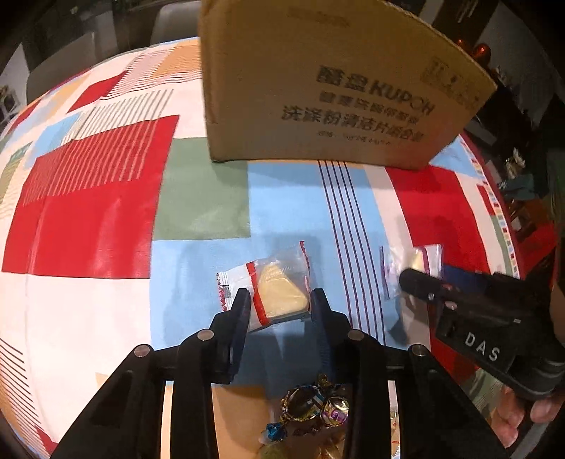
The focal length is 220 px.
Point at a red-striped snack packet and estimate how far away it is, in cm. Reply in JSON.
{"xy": [277, 281], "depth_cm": 12.5}
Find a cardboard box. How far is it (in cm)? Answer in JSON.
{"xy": [342, 80], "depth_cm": 10.2}
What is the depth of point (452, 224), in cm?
19.4
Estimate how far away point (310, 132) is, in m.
0.15
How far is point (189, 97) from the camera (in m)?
0.20
